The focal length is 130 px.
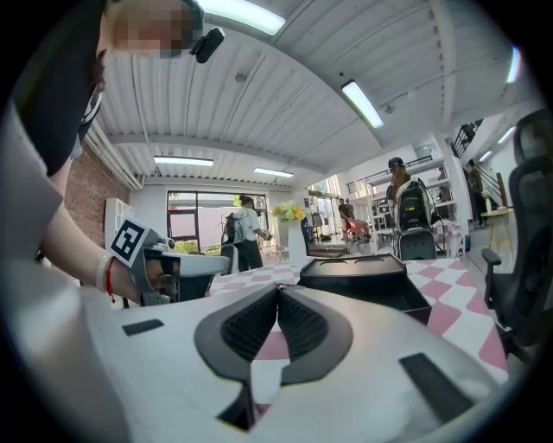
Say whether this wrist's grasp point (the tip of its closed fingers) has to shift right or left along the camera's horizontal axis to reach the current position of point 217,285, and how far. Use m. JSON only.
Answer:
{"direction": "left", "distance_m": 0.229}

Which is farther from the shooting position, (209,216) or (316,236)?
(316,236)

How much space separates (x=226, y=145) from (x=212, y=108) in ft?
2.99

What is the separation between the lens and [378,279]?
0.22 meters

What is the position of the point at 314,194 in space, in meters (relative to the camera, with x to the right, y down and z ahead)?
(1.514, -0.997, 5.196)

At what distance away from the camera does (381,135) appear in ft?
7.66

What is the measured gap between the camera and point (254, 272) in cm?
60.0

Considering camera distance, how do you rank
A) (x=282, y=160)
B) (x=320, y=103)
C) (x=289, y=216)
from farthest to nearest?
(x=282, y=160) > (x=320, y=103) > (x=289, y=216)

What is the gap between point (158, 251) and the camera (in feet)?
0.49

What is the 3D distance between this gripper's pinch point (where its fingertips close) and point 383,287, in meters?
0.27

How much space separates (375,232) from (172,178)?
19.018ft

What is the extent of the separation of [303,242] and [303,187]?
4476 millimetres

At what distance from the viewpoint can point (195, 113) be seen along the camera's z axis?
1.55 meters

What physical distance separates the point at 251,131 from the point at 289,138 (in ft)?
2.73

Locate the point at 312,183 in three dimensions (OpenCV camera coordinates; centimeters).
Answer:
(129.9, -128.2, 464.9)

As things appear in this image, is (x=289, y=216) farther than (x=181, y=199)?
No

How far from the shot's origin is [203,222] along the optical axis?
12.895 ft

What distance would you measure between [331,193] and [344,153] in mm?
2399

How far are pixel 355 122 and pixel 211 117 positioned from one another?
269.3cm

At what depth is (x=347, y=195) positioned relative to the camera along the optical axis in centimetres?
560.2

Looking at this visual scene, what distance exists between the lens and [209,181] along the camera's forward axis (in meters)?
3.89

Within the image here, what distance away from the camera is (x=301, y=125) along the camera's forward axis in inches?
86.26

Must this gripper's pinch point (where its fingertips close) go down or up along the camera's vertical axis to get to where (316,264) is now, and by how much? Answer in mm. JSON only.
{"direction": "down", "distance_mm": 89}

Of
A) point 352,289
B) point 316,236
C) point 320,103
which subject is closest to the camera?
point 352,289

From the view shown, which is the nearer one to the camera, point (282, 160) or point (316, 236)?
point (282, 160)

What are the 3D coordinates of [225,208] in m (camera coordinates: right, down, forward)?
(-1.808, -0.331, 4.332)

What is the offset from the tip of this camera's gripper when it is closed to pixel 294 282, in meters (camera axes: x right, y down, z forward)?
(0.067, 0.173, 0.325)
